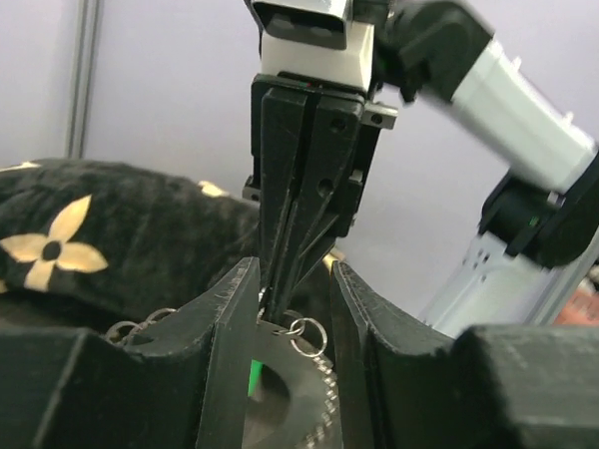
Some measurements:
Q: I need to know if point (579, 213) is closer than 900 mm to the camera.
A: yes
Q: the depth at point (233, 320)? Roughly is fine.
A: About 94 mm.
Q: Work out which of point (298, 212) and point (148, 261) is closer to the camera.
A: That would be point (298, 212).
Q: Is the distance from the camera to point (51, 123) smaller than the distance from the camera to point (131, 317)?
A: no
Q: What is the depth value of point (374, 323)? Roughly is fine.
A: I'd say 85 mm.
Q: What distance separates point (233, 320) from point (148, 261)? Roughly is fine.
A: Somewhere around 459 mm.
